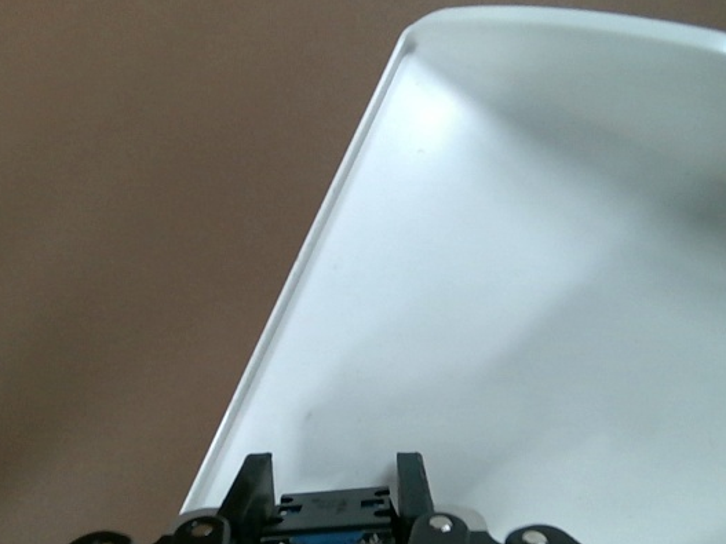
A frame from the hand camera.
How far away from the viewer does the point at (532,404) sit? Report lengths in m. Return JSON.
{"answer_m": 0.148}

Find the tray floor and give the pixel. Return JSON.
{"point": [544, 311]}

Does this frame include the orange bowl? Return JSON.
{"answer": false}

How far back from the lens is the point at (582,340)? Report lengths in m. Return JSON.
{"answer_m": 0.145}

